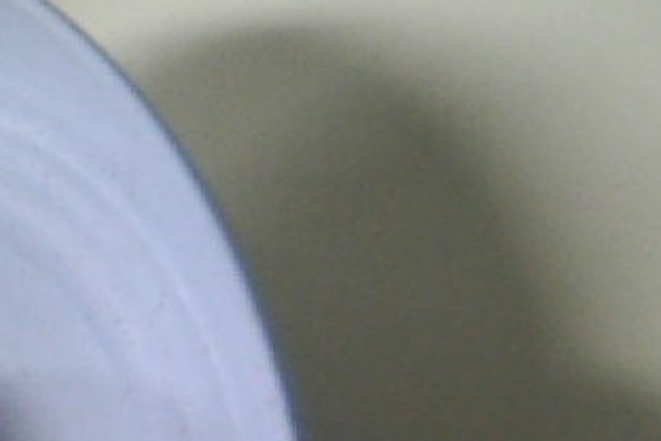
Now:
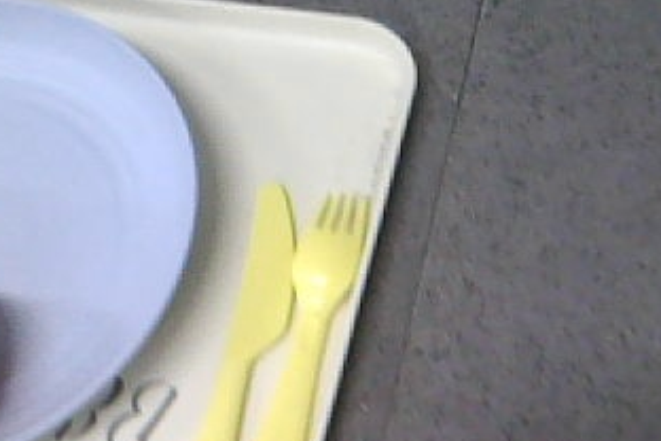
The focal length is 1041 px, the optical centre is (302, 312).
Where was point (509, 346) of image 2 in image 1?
out of view
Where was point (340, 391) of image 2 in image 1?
out of view
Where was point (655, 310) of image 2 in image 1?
out of view
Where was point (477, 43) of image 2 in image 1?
out of view
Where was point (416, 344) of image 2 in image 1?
out of view
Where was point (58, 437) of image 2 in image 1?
out of view
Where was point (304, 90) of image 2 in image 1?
out of view
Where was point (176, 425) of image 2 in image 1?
out of view
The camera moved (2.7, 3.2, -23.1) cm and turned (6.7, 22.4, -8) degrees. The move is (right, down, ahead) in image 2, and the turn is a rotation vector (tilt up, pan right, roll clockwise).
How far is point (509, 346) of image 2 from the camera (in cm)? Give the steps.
Same point in image 1: out of view, so can't triangulate
Estimated depth ≈ 39.8 cm
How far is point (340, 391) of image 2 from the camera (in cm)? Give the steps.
Same point in image 1: out of view, so can't triangulate
Estimated depth ≈ 39.7 cm
